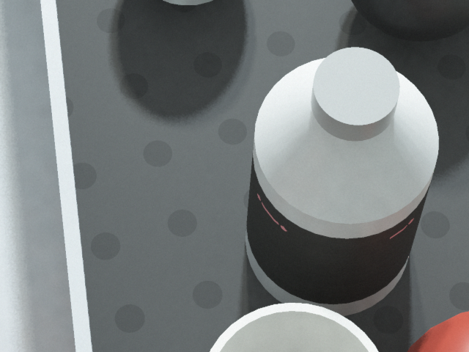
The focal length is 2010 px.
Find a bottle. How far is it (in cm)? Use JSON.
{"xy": [338, 181], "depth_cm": 70.9}
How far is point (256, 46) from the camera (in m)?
0.855
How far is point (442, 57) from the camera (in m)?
0.856
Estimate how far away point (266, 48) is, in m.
0.855
